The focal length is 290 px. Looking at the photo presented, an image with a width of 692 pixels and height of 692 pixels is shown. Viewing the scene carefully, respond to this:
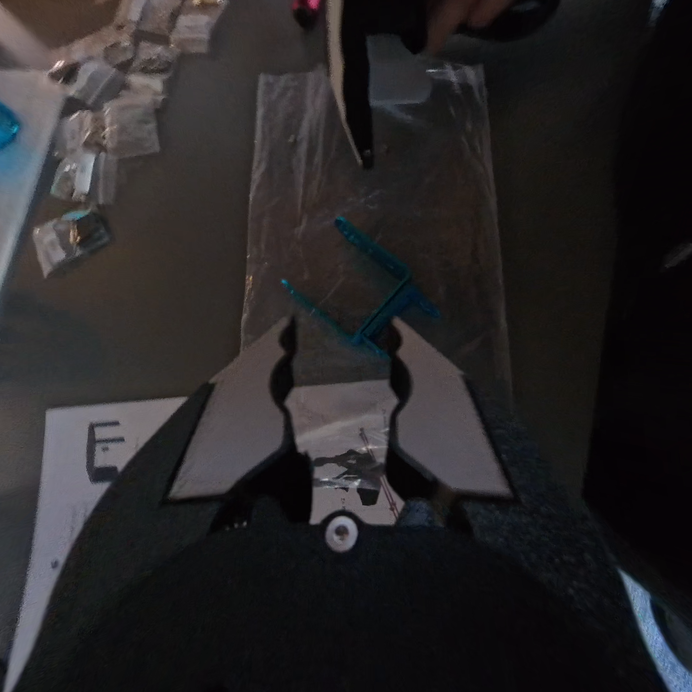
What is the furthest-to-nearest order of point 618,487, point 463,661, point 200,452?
point 618,487
point 200,452
point 463,661

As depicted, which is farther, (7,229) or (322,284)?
(7,229)

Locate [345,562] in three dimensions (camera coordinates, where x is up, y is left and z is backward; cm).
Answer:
(-3.7, 0.0, -5.0)

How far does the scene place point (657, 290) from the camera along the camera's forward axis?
0.536 ft

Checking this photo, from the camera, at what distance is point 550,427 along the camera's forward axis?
6.80 inches

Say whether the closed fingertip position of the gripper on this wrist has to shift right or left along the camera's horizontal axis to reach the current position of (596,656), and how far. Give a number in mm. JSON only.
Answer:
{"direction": "right", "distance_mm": 34}

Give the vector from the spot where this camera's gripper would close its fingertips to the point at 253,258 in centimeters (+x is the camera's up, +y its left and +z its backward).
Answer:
(4.9, 6.8, -6.0)

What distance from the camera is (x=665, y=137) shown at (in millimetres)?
170

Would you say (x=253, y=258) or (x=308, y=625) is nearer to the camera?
(x=308, y=625)

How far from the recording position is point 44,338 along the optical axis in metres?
0.22

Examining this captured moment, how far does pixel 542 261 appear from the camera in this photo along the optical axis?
0.19m

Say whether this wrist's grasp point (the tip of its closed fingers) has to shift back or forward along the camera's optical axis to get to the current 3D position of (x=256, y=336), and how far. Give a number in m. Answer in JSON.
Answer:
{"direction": "forward", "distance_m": 0.051}

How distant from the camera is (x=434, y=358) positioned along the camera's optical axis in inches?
4.04

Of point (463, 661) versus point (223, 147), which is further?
point (223, 147)

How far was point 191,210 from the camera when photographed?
0.23 meters

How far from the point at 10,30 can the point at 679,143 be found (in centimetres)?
55.5

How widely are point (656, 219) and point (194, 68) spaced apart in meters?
0.36

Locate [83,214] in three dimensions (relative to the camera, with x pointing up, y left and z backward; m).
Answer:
(0.104, 0.208, -0.231)

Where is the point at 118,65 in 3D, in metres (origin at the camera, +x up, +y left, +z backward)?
(0.246, 0.199, -0.255)

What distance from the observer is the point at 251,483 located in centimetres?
6.4

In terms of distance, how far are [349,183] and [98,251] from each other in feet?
0.67

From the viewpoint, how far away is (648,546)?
6.28 inches

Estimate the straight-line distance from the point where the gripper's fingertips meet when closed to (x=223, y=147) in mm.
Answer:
190

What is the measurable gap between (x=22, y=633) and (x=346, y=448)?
0.769 ft

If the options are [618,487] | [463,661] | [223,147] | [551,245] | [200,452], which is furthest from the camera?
[223,147]

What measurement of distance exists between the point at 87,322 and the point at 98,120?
17.4 centimetres

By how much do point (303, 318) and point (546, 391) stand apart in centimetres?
16.0
